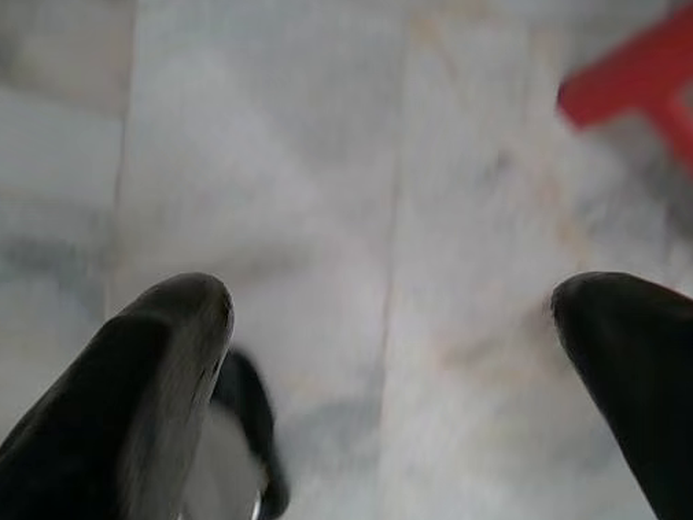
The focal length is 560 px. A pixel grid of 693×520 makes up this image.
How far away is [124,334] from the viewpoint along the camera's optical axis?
6.9cm

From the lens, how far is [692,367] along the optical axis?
0.069 metres

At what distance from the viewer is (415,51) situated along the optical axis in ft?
1.996

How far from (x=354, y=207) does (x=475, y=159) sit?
14.7 cm

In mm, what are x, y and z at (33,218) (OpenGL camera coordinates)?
(-329, 43, -562)

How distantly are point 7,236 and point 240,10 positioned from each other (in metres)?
0.343

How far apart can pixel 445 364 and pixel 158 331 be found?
0.585 meters

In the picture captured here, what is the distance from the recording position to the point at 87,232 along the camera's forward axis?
1.872 feet

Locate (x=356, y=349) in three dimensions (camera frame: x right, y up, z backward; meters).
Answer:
(0.010, -0.100, -0.618)

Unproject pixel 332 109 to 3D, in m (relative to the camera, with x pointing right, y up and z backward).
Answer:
(-0.015, 0.164, -0.598)

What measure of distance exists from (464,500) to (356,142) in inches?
16.55

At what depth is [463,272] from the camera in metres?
0.627

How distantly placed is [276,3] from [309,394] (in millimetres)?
428

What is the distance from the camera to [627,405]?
8.2 centimetres

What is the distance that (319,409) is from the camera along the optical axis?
617 millimetres

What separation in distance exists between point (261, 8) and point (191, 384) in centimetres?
58.2

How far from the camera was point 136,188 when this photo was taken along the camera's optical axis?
1.885 feet

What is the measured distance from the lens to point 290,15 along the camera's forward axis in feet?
1.921
